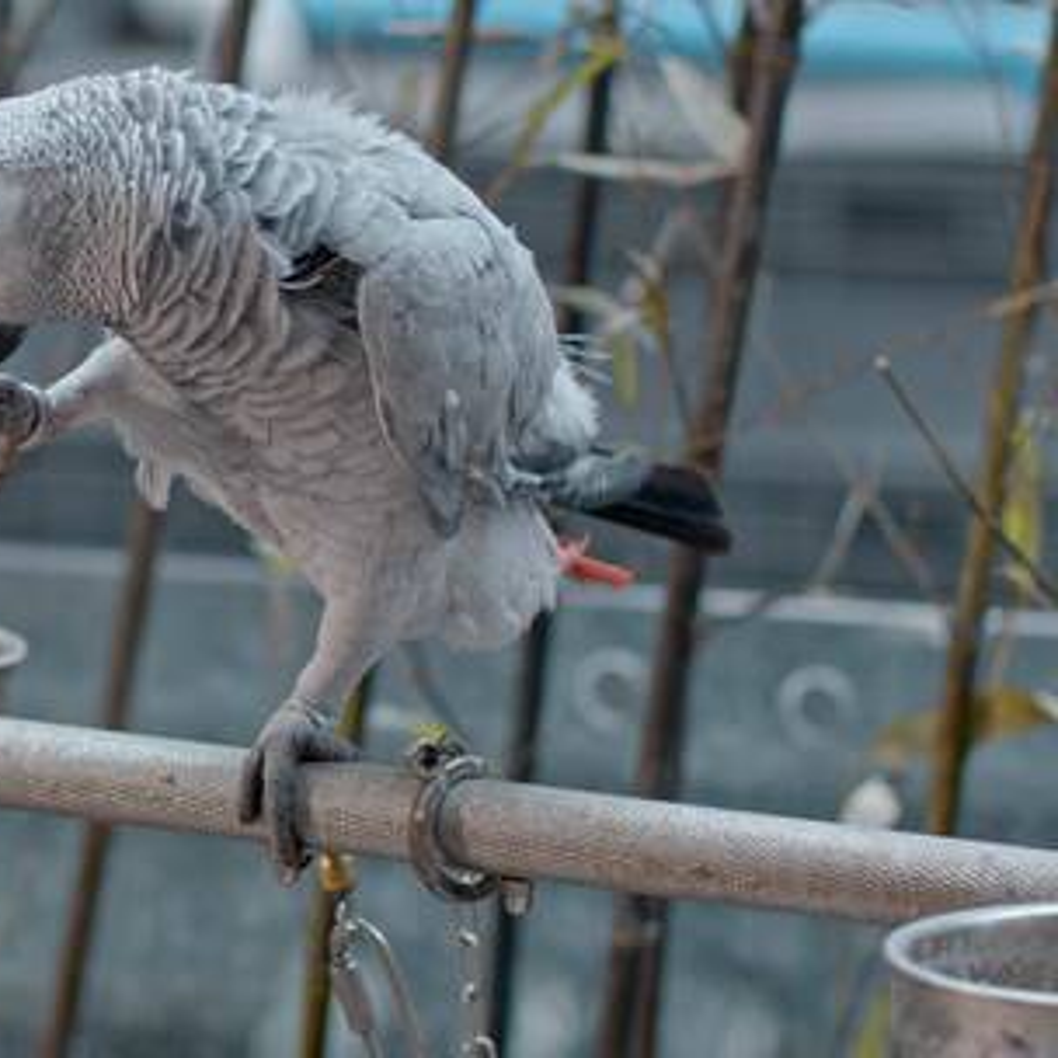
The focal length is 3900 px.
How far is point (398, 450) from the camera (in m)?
1.355
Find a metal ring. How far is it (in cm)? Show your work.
Location: (426, 830)
Endpoints: (436, 746), (450, 899)
Span in pixels = √((450 − 436)² + (899 − 746)²) = 154 px
Real span ≈ 5.0 cm
Distance = focal length × real span / span in pixels = 3900 × 5.0 / 154 = 126.6 cm
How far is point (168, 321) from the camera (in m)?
1.345
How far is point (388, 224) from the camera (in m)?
1.340
